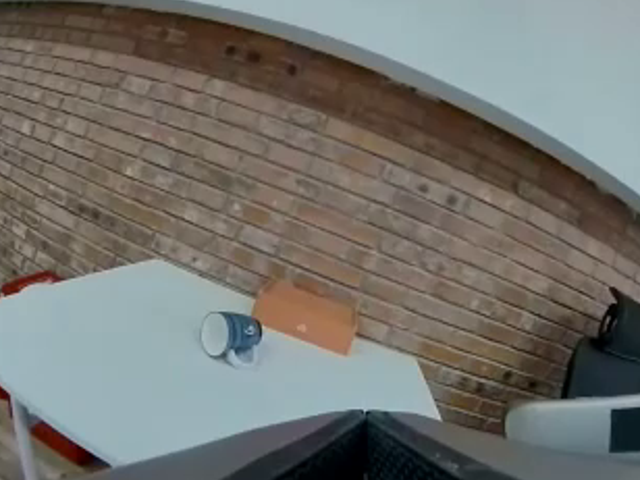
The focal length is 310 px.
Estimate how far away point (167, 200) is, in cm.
78.8
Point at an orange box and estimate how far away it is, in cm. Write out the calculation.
Location: (283, 308)
Edges: (259, 298), (353, 331)
Apparent size = √((353 - 259)² + (331 - 298)²) = 100 px
True size ≈ 22.4 cm
Depth = focal length × true size / apparent size = 310 × 22.4 / 100 = 69.4 cm
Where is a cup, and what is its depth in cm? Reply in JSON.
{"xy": [229, 337], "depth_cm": 47.9}
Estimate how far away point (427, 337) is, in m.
0.846
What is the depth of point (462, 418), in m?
0.883
